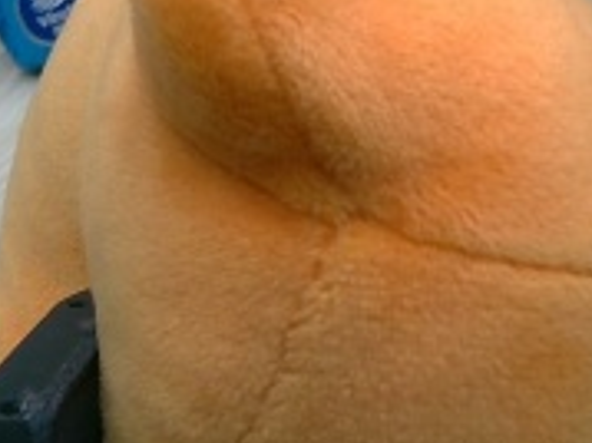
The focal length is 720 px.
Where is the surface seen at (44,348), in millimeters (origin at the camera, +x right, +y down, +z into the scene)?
(-26, 13, 73)

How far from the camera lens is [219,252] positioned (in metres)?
0.060

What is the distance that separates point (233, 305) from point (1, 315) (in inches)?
1.96

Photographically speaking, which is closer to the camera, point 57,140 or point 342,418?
point 342,418

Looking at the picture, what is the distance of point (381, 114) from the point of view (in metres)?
0.055

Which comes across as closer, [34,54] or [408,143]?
[408,143]

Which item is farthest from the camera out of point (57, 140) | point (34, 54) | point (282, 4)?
point (34, 54)

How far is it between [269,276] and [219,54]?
0.018m

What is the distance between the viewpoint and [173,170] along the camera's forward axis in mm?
62

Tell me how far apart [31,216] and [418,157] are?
2.19 inches

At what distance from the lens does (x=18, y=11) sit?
0.294 m

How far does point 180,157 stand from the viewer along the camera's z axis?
2.45 inches

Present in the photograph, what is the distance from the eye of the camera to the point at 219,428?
61 millimetres

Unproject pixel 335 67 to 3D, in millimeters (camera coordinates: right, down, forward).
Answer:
(3, -11, 55)

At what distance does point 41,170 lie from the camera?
90mm

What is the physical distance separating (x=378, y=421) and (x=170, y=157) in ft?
0.094

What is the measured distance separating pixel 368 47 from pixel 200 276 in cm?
2.3

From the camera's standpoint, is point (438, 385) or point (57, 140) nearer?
point (438, 385)

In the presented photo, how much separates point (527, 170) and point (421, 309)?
0.014 metres

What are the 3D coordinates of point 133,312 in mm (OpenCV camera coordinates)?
(-15, 8, 66)

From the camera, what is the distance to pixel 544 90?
5.9 centimetres

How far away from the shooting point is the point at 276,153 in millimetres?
57

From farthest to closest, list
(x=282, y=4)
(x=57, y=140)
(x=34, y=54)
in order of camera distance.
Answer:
1. (x=34, y=54)
2. (x=57, y=140)
3. (x=282, y=4)
